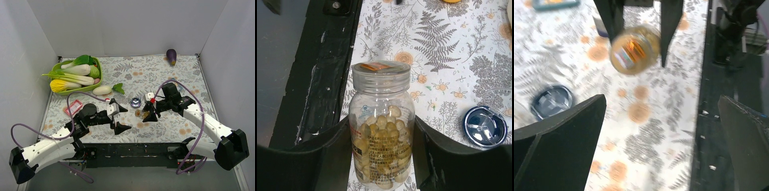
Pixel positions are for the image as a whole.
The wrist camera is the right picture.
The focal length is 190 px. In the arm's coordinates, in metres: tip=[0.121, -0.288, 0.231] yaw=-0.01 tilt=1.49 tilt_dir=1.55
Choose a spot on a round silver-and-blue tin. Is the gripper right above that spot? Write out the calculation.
Round silver-and-blue tin: at (551, 102)
Going straight down, the gripper lands at: (654, 159)
Gap right in the image ~ -0.194 m
Gap up in the image ~ 0.094 m
Image right, in the arm's axes = (cos(yaw), sin(yaw)) = (cos(-0.01), sin(-0.01)) = (1.000, -0.010)
Image up, in the arm's axes = (-sin(yaw), cos(yaw)) = (0.010, 1.000)
Move = gap right * image right + gap up * image up = -0.194 * (1.000, -0.010) + 0.094 * (0.010, 1.000) = (-0.193, 0.096) m
New position = tip + move = (0.121, -0.288) + (-0.193, 0.096) = (-0.072, -0.192) m
Length of the move = sqrt((-0.193)**2 + 0.096**2) = 0.216 m
Lined up (within 0.02 m)? 0.216 >= 0.02, so no
